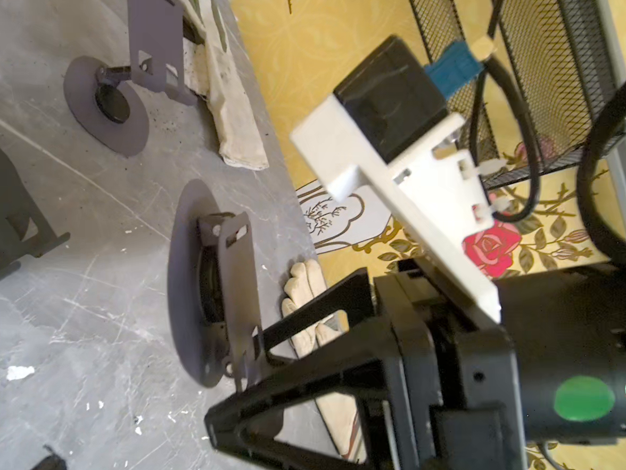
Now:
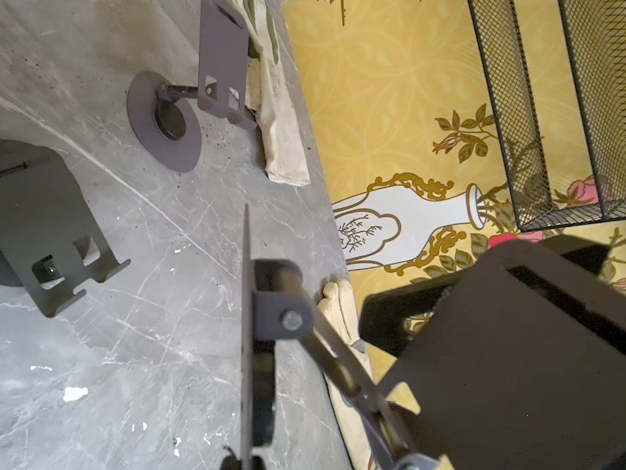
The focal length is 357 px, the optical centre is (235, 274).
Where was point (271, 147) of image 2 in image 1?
[223, 130]
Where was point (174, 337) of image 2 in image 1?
[130, 316]
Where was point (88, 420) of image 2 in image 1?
[36, 398]
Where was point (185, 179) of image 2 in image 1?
[133, 162]
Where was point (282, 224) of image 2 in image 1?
[242, 207]
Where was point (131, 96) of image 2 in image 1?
[68, 80]
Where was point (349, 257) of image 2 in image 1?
[318, 240]
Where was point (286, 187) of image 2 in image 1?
[244, 171]
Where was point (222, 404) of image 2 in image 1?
[186, 383]
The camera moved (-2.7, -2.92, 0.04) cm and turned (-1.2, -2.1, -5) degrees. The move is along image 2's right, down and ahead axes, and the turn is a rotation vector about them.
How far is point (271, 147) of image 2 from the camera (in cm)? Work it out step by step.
Same point in image 1: (223, 130)
Lens distortion: small, but non-square pixels can throw off triangulation
Estimated depth ≈ 42.0 cm
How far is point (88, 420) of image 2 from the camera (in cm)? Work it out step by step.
Same point in image 1: (36, 398)
Lens distortion: small, but non-square pixels can throw off triangulation
Estimated depth ≈ 22.4 cm
